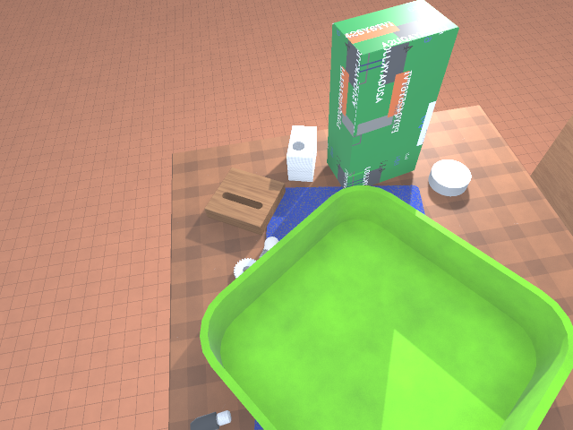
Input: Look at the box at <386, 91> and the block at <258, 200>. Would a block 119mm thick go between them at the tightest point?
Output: no
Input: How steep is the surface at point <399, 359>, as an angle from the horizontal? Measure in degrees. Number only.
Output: 0
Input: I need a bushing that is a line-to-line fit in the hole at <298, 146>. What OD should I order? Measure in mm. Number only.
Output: 18
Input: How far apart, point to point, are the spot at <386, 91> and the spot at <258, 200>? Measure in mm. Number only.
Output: 218
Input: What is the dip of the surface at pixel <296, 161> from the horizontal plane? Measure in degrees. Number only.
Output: 90
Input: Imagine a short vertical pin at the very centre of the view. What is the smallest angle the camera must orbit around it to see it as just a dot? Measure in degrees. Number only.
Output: 35
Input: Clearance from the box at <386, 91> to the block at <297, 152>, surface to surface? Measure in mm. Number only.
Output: 18
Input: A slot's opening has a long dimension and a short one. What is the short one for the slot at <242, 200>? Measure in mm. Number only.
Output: 12
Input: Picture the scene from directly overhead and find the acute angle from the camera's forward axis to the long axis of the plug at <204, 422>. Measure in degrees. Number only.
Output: 78
